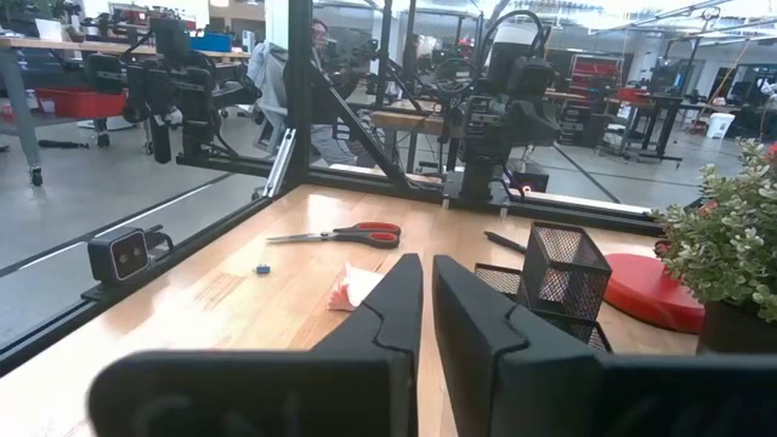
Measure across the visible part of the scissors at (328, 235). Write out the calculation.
Real size ~ 16.4 cm
Opposite edges: (284, 235), (398, 235)
Apparent size = 398 - 284 = 114 px
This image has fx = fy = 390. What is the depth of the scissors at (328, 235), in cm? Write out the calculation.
Distance from the camera = focal length * real size / apparent size = 390 * 16.4 / 114 = 56.1 cm
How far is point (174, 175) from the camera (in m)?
3.422
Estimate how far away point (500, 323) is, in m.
0.069
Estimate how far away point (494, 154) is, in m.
0.689
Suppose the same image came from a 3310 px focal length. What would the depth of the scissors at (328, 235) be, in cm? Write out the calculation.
Distance from the camera = focal length * real size / apparent size = 3310 * 16.4 / 114 = 476.2 cm
